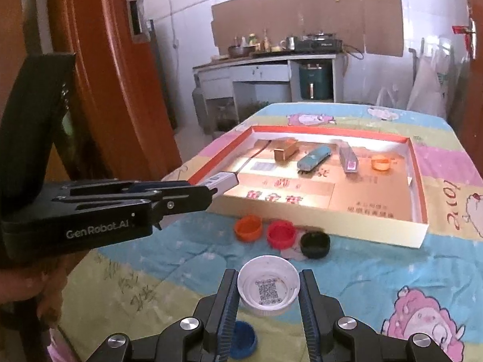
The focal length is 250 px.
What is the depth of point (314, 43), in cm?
137.3
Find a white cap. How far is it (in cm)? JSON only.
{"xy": [267, 280], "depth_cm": 11.6}
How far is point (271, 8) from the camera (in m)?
1.67
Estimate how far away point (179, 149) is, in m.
2.29
